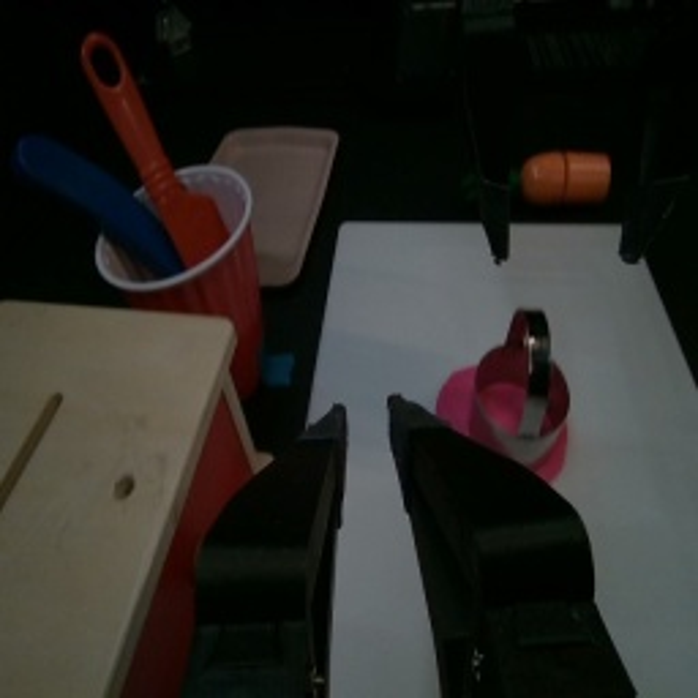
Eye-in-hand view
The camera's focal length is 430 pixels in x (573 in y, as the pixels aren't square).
Prompt: I want the one farther from the camera, the point at <118, 227> or the point at <546, 159>. Return JSON.
Response: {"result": "point at <546, 159>"}

Prompt: Estimate depth: the point at <650, 334>. Give it in m. Return JSON.
Response: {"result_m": 0.323}

Prompt: Which one is more in the foreground, the point at <121, 658> or the point at <372, 372>? Return JSON.
Response: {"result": "point at <121, 658>"}

Prompt: need distance the point at <650, 334> to the point at <118, 227>
Give it in m. Return JSON.
Response: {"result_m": 0.377}

Prompt: Depth reading at the point at <473, 633> in m? Return JSON.
Response: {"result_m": 0.077}

